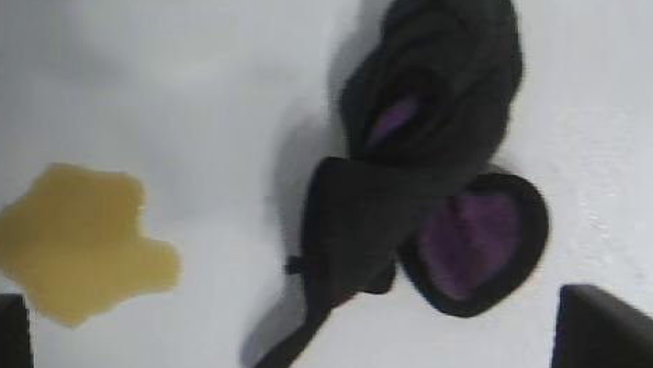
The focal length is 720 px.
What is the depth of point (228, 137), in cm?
26.6
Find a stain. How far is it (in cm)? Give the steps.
Position in the image: (69, 243)
Endpoints: (39, 178), (107, 308)
Size in the image = √((107 − 39)² + (308 − 178)²) = 147 px
Physical size ≈ 5.6 cm
Distance = focal length × physical size / size in the image = 720 × 5.6 / 147 = 27.4 cm
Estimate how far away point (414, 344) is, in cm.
26.1
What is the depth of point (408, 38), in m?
0.225
